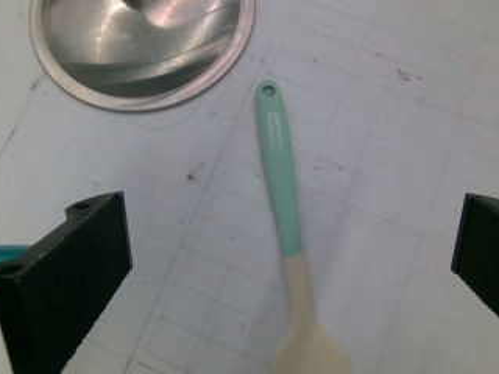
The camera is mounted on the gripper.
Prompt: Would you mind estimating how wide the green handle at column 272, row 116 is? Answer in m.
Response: about 0.017m

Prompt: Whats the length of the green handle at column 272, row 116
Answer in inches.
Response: about 4.2in

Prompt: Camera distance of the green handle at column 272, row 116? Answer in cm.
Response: about 20.5cm

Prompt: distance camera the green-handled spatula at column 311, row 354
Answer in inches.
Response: about 7.1in

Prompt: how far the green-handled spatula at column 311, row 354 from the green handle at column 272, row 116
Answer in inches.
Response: about 5.4in

